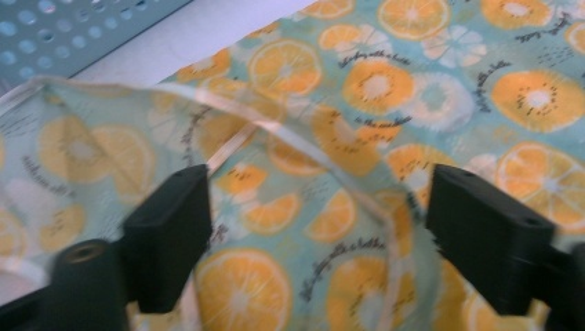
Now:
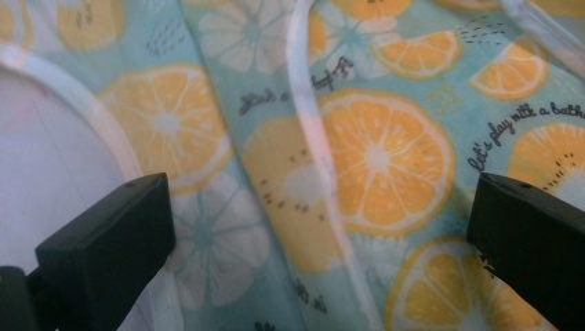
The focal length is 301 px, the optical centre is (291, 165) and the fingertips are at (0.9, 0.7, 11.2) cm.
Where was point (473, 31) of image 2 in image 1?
[308, 191]
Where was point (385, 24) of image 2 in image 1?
[249, 195]
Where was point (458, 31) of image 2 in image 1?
[299, 192]
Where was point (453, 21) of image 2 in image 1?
[295, 184]
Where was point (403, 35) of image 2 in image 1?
[261, 201]
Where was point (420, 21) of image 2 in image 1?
[273, 188]
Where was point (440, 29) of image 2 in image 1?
[287, 192]
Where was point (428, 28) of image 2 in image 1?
[278, 193]
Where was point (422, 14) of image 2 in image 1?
[275, 182]
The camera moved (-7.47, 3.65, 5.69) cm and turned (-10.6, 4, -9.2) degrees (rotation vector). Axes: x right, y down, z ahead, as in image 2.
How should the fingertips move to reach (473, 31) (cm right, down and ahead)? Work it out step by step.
In image 1: (308, 191)
Lens distortion: small
Corrected for the turn = (308, 191) rotated by (10.6, -4, 9.2) degrees = (287, 136)
Parallax in x = 287 - 473 = -186 px
Pixels from centre = 287 - 291 = -4 px
Depth = (focal length * move right - pixels from centre * move ahead) / parallax = (301 * (-7.47) - (-4) * 5.69) / (-186) = (-2248.47 - (-22.76)) / (-186) = -2225.71 / (-186) = 12.0 cm
Right of the camera = (x - centre x) * depth / focal length = (473 - 291) * 12.0 / 301 = 7.3 cm
Down from the camera = (y - centre y) * depth / focal length = (31 - 165) * 12.0 / 301 = -5.3 cm
From the fingertips = (right, down, depth) - fingertips = (7.3, -5.3, 12.0) - (0.9, 0.7, 11.2) = (6.4, -6.0, 0.8) cm
If I closed now, would that point be between the fingertips? no
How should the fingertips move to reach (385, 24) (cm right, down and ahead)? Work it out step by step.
In image 1: (249, 195)
Lens distortion: small
Corrected for the turn = (249, 195) rotated by (10.6, -4, 9.2) degrees = (227, 130)
Parallax in x = 227 - 385 = -158 px
Pixels from centre = 227 - 291 = -64 px
Depth = (focal length * move right - pixels from centre * move ahead) / parallax = (301 * (-7.47) - (-64) * 5.69) / (-158) = (-2248.47 - (-364.16)) / (-158) = -1884.31 / (-158) = 11.9 cm
Right of the camera = (x - centre x) * depth / focal length = (385 - 291) * 11.9 / 301 = 3.7 cm
Down from the camera = (y - centre y) * depth / focal length = (24 - 165) * 11.9 / 301 = -5.6 cm
From the fingertips = (right, down, depth) - fingertips = (3.7, -5.6, 11.9) - (0.9, 0.7, 11.2) = (2.8, -6.3, 0.7) cm
If I closed now, would that point be between the fingertips? no
